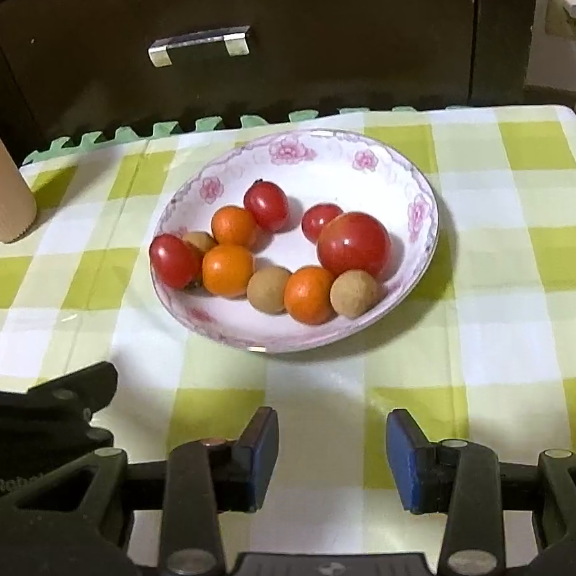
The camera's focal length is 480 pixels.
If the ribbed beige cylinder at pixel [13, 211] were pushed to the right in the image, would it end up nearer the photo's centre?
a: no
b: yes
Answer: b
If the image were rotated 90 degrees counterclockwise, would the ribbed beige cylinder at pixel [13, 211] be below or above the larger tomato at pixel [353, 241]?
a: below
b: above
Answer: a
